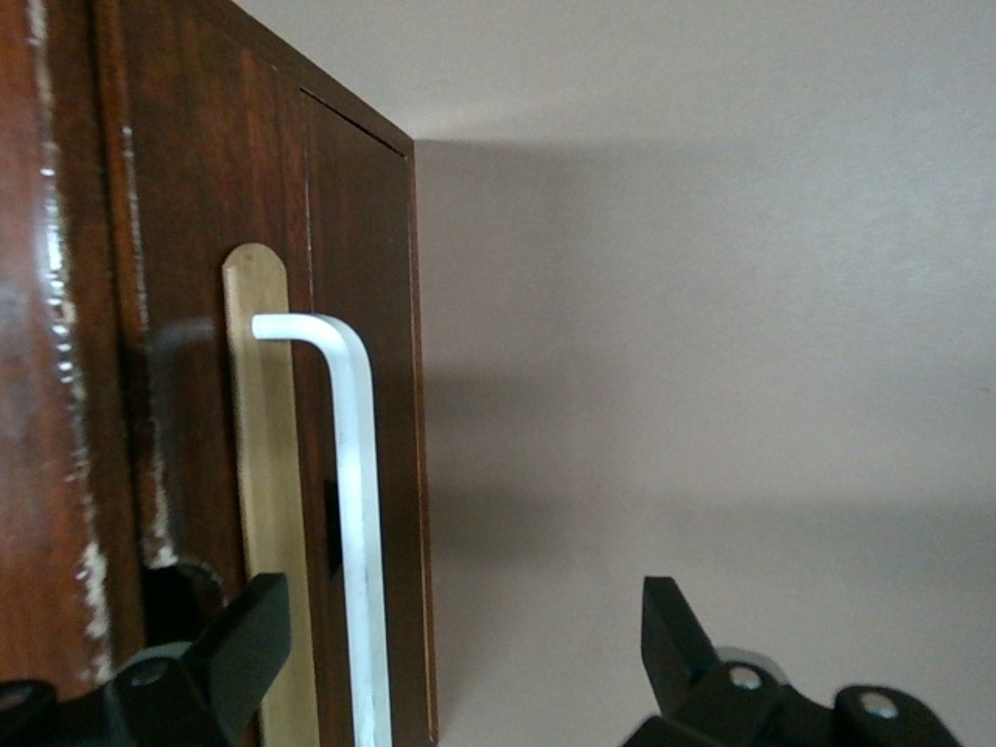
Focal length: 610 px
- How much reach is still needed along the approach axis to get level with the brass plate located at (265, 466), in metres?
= 0.035
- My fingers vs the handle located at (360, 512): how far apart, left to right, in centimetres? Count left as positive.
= +3.2
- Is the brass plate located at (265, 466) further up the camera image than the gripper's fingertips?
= yes
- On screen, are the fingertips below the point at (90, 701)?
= no
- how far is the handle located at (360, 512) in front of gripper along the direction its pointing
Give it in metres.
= 0.018
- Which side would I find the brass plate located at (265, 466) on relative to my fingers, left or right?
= left
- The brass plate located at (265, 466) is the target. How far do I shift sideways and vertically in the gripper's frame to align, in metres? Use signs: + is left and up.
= (+0.067, +0.031)
